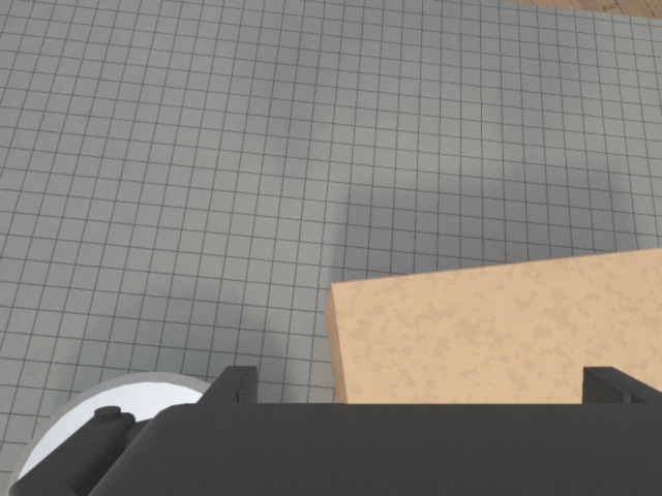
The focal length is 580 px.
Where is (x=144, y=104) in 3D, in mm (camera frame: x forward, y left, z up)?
(263, 86, 66)

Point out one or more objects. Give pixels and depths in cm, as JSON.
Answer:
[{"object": "box", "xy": [497, 330], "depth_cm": 19.3}]

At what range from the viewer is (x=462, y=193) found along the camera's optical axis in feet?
0.850

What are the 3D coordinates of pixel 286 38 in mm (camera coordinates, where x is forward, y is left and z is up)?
(282, 22, 103)

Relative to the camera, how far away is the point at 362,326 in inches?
7.51

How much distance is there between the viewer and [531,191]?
0.262 metres

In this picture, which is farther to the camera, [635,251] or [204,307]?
[204,307]

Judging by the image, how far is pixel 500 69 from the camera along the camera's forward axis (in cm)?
28.4

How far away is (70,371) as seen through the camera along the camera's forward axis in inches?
8.70

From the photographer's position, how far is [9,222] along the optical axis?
0.240 metres

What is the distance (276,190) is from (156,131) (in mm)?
61

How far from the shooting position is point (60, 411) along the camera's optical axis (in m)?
0.185

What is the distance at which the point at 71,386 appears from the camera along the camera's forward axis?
21.9cm

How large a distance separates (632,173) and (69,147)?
0.843 ft

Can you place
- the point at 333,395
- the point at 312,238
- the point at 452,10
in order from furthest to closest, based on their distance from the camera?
the point at 452,10
the point at 312,238
the point at 333,395

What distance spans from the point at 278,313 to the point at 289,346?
0.014 m

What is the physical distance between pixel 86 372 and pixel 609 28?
298 millimetres

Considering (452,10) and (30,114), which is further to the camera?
(452,10)
